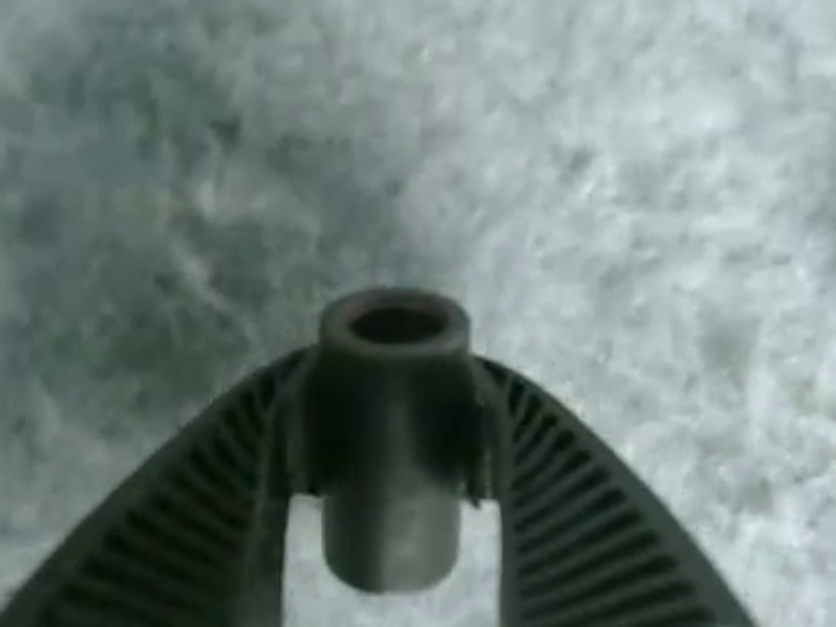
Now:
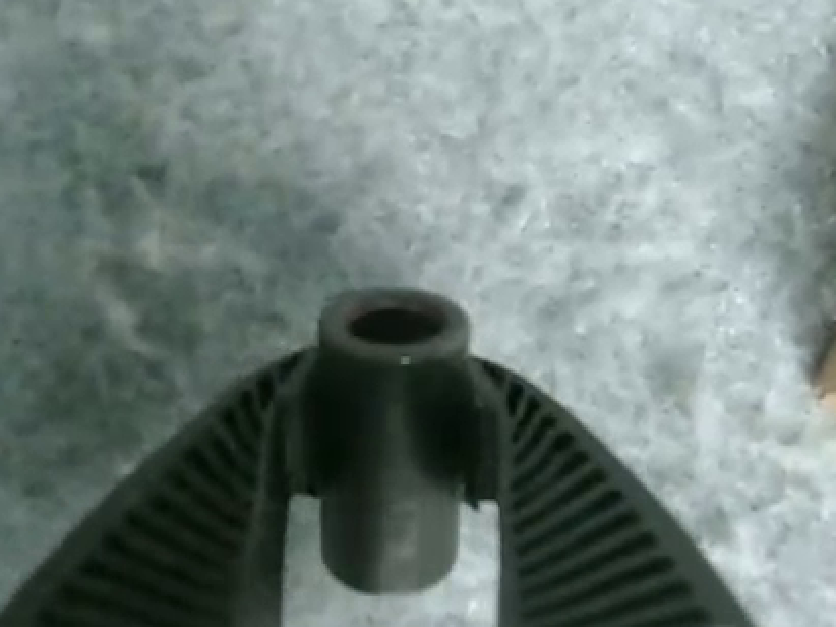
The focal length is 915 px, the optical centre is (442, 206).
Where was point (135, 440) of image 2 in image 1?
[205, 390]
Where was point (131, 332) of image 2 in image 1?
[203, 285]
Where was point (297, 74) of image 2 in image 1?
[369, 29]
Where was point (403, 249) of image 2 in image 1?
[467, 213]
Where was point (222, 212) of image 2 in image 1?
[292, 169]
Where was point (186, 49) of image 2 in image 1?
[259, 1]
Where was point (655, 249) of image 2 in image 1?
[720, 220]
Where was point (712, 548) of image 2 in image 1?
[753, 518]
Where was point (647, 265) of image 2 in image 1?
[711, 236]
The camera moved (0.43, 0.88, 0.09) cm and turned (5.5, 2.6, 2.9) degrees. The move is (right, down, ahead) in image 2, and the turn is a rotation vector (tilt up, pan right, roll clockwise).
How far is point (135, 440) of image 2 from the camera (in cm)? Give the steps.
In image 1: (205, 390)
Lens distortion: small
Without the rotation = (205, 390) rotated by (-5.5, -2.6, -2.9) degrees = (166, 500)
Parallax in y = 500 - 440 = 60 px
Pixels from centre = 500 - 206 = 294 px
Depth = (focal length * move down - pixels from centre * move ahead) / parallax = (915 * 0.88 - 294 * 0.09) / 60 = (805.2 - 26.46) / 60 = 778.74 / 60 = 13.0 cm
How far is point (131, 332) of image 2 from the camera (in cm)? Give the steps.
In image 1: (203, 285)
Lens distortion: small
Without the rotation = (203, 285) rotated by (-5.5, -2.6, -2.9) degrees = (161, 390)
Parallax in y = 390 - 332 = 58 px
Pixels from centre = 390 - 206 = 184 px
Depth = (focal length * move down - pixels from centre * move ahead) / parallax = (915 * 0.88 - 184 * 0.09) / 58 = (805.2 - 16.56) / 58 = 788.64 / 58 = 13.6 cm
